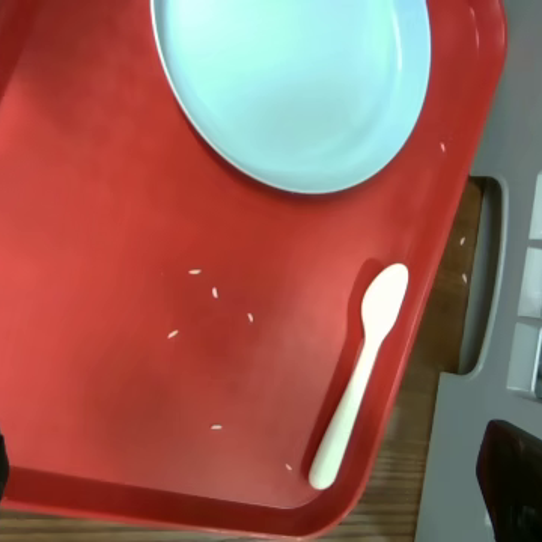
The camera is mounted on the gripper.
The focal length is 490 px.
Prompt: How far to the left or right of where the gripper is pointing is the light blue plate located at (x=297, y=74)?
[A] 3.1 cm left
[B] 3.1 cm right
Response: [B] 3.1 cm right

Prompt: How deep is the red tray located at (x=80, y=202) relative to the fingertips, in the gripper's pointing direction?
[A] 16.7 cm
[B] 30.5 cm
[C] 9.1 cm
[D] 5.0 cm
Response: [A] 16.7 cm

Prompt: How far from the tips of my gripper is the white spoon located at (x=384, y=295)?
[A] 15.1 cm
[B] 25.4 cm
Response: [B] 25.4 cm

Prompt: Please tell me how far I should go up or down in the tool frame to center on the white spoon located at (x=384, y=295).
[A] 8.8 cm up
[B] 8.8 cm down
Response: [B] 8.8 cm down

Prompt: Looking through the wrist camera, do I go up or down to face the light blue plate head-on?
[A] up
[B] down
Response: [A] up

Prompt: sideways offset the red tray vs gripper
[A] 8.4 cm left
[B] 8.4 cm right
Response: [A] 8.4 cm left

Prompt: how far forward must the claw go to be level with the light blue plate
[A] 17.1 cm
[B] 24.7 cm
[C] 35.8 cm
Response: [B] 24.7 cm

